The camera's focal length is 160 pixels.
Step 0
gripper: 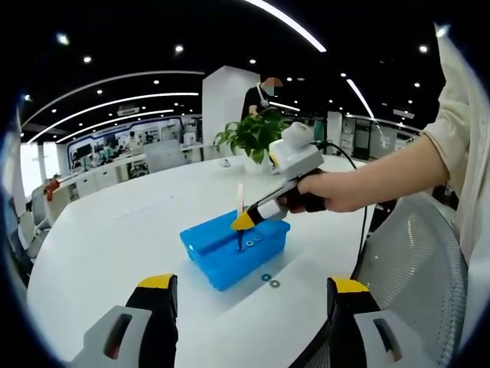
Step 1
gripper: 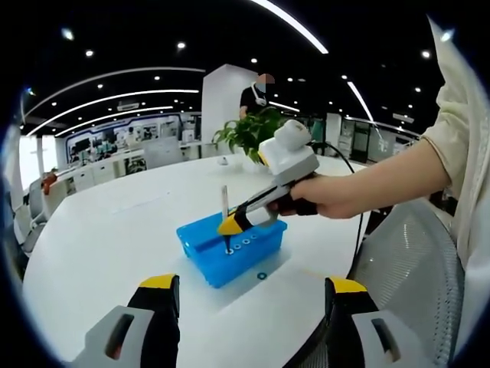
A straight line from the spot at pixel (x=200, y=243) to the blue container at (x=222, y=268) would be 10.7 centimeters long.
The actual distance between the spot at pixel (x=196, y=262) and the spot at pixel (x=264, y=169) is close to 67.5 centimeters.
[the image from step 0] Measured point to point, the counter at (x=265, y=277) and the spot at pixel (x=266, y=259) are 3.7 centimeters apart.
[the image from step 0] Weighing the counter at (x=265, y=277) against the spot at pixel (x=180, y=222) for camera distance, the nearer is the counter at (x=265, y=277).
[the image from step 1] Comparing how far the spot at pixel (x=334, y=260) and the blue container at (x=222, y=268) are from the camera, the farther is the spot at pixel (x=334, y=260).
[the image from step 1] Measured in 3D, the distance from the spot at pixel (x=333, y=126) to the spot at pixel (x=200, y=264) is 587.7 centimeters.
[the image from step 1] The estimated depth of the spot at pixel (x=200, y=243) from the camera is 28.9 centimeters.
